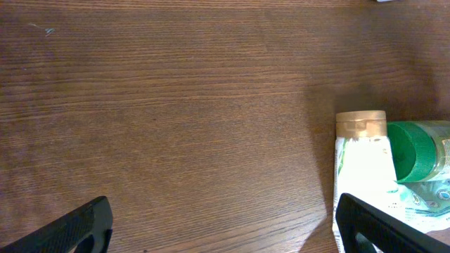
gripper has to go left to reach the gold cap @ x=360, y=124? Return a boolean. Answer: false
Report the depth value at the gold cap @ x=360, y=124. Answer: Approximately 9.3 inches.
